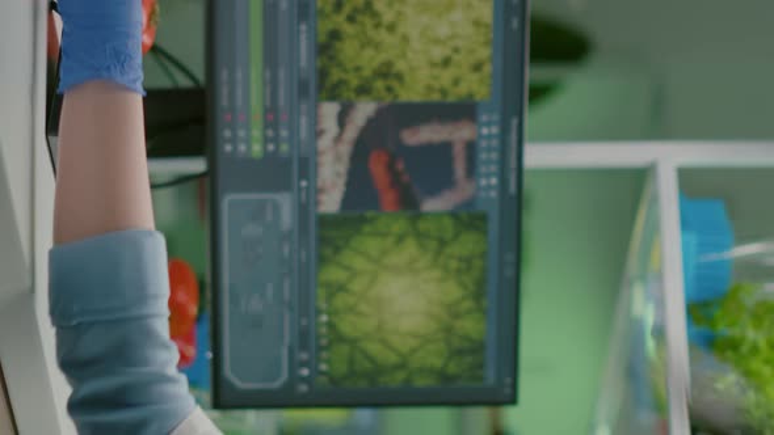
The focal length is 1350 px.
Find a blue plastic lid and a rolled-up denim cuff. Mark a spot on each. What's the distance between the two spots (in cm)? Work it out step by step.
Blue plastic lid: pixel (703, 244), depth ≈ 175.6 cm
Rolled-up denim cuff: pixel (109, 278), depth ≈ 120.9 cm
Gap in the image plane ≈ 66.3 cm
Depth gap = 175.6 - 120.9 = 54.7 cm
Total distance = √(gap in the image plane² + depth gap²) = √(66.3² + 54.7²) = 86.0 cm
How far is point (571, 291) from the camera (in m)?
1.848
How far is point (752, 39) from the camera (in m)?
1.769
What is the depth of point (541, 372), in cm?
186.6
